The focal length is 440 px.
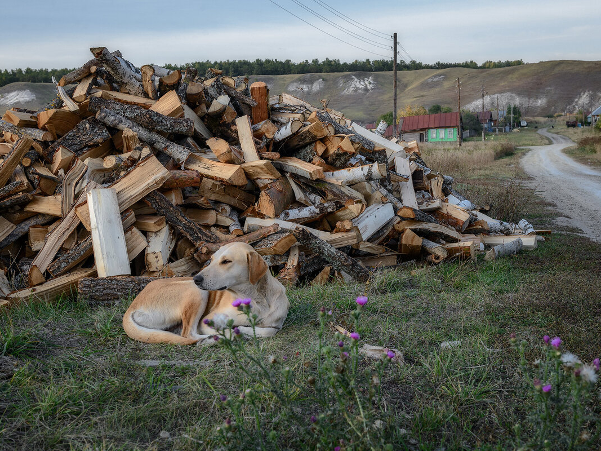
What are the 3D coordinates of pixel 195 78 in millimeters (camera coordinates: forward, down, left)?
(7498, -2517, 1794)

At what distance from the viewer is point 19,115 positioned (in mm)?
6560

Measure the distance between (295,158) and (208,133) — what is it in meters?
1.55

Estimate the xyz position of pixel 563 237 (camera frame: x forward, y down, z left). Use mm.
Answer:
(7773, 210, -4795)

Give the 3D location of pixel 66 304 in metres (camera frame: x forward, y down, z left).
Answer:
(4.68, 0.83, 2.47)

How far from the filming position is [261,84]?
289 inches

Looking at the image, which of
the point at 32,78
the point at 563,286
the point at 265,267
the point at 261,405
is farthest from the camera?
the point at 32,78

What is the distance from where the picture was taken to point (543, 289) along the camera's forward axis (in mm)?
4825

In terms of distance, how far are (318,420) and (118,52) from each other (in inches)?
266

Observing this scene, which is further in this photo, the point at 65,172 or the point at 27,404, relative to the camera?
the point at 65,172

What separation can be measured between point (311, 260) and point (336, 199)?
3.45 ft

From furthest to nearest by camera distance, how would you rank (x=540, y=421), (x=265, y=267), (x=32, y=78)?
(x=32, y=78), (x=265, y=267), (x=540, y=421)

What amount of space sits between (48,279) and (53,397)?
2828 millimetres

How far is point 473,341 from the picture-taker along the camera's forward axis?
358cm

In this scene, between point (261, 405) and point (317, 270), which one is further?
point (317, 270)

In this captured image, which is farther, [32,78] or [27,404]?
[32,78]

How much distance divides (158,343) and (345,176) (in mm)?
3718

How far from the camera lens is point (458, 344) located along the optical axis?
11.5ft

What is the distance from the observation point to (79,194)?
18.9 feet

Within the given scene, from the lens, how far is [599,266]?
596 centimetres

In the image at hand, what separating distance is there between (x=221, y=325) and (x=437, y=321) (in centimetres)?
202

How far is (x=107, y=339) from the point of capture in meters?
3.79

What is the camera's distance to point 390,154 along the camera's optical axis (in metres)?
8.00
